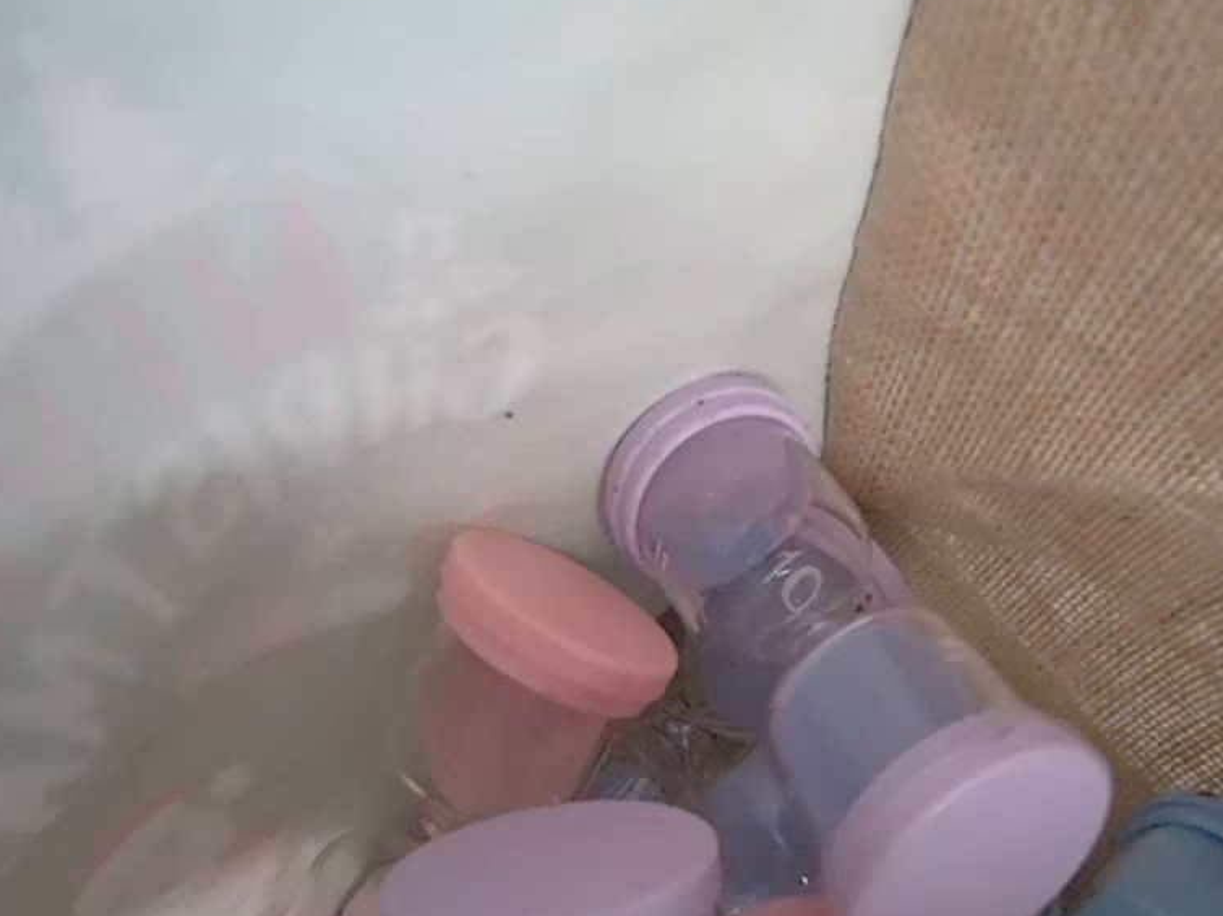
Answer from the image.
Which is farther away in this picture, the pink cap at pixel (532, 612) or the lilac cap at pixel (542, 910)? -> the pink cap
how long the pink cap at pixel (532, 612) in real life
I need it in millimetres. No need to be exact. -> 39 mm
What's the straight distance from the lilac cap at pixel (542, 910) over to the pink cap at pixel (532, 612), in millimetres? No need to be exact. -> 46 mm
